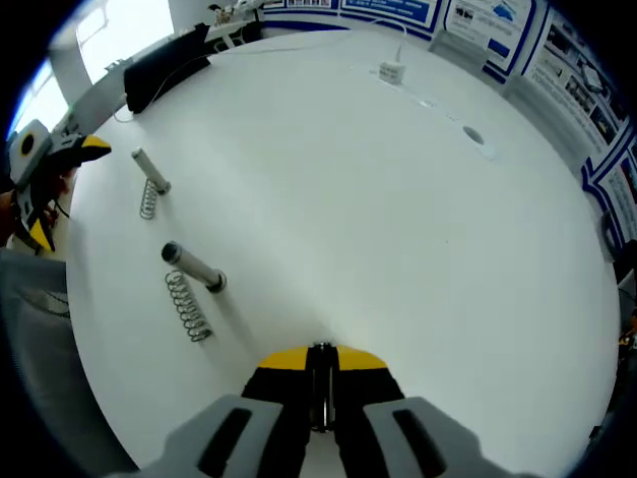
Point (393, 156) is how far from the camera? Tell me briefly.
Looks like 19.3 cm.
Could you figure out which of point (189, 327) and point (375, 146) is farther away? Tell me briefly.
Point (375, 146), it's more distant.
How far is point (413, 111) away from point (376, 338)? Tell me briefly.
~28.7 cm
